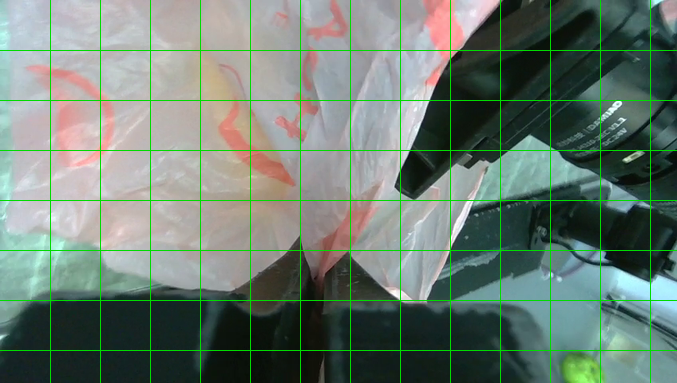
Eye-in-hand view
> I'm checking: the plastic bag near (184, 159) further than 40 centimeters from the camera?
no
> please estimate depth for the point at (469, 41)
~11.6 centimeters
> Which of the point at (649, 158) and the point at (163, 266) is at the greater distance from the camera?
the point at (163, 266)
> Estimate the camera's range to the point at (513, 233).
~46.7 centimeters
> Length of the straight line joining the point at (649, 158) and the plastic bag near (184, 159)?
~23.1 centimeters
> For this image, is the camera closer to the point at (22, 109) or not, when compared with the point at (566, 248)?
yes
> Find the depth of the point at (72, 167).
~19.4 centimeters
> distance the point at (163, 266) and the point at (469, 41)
~20.3 centimeters
